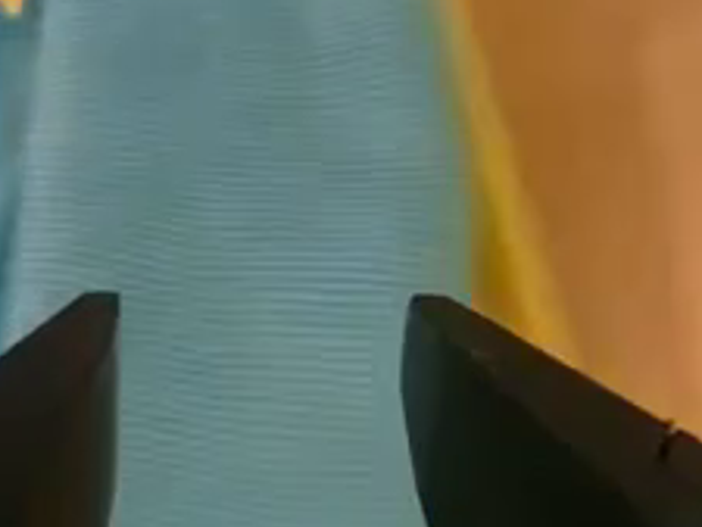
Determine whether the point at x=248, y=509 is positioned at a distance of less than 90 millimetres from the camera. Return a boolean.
false
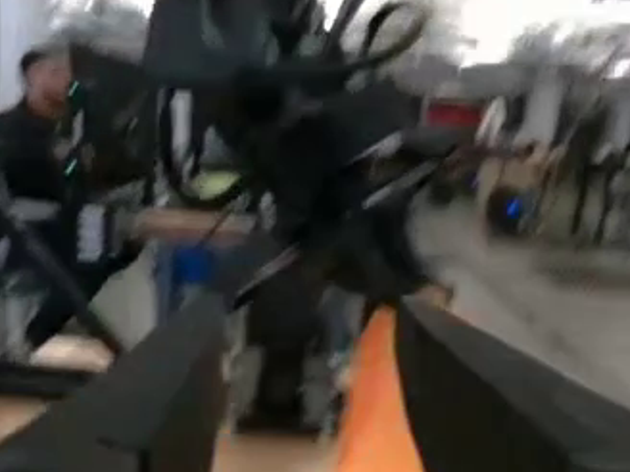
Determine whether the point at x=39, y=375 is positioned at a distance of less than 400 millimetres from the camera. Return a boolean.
false
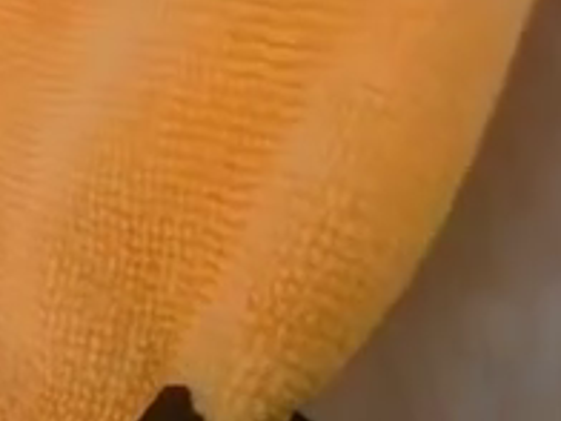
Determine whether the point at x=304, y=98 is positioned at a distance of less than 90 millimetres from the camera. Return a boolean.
false
